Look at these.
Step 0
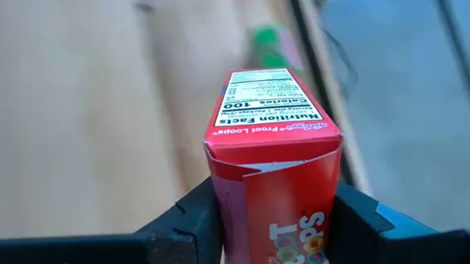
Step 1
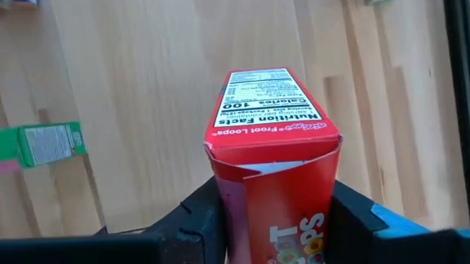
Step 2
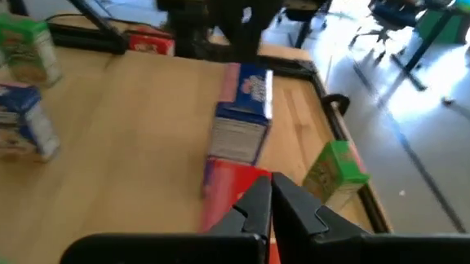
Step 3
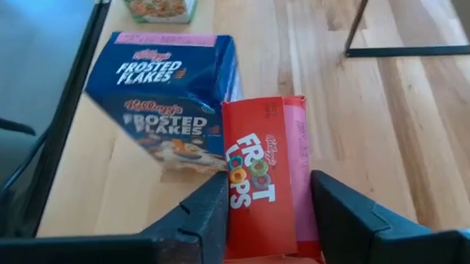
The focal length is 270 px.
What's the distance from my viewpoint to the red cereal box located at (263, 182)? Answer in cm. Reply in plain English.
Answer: Its depth is about 9.3 cm.
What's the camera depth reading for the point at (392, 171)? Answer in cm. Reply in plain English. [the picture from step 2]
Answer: It's 186.9 cm away.
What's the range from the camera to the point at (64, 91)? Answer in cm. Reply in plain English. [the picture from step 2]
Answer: Its depth is about 55.7 cm.
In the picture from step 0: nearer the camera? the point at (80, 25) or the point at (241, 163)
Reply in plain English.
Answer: The point at (241, 163) is the nearer one.
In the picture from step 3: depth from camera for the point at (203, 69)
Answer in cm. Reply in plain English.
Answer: Its depth is about 11.9 cm.
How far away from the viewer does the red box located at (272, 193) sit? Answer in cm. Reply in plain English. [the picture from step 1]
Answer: 7.4 cm, roughly.
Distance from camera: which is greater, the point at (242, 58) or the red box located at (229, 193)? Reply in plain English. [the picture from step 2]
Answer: Probably the point at (242, 58).
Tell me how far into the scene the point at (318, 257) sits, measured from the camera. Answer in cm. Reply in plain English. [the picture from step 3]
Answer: Depth: 8.8 cm.
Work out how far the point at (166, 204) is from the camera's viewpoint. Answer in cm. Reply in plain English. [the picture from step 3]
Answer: 21.2 cm or so.
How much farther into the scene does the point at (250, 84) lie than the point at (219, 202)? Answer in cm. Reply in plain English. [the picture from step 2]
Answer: The point at (250, 84) sits 7.7 cm further back.
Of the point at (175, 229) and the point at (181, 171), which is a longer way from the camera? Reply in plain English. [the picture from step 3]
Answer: It's the point at (181, 171).
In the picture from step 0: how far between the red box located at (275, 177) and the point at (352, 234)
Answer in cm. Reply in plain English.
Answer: That's roughly 2.5 cm.
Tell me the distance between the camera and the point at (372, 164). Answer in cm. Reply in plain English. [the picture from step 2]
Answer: It's 188.5 cm away.
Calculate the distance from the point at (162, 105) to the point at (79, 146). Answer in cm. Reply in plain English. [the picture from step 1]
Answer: I get 18.1 cm.
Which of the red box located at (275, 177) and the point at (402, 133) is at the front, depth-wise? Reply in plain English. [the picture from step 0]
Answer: The red box located at (275, 177), by the look of it.
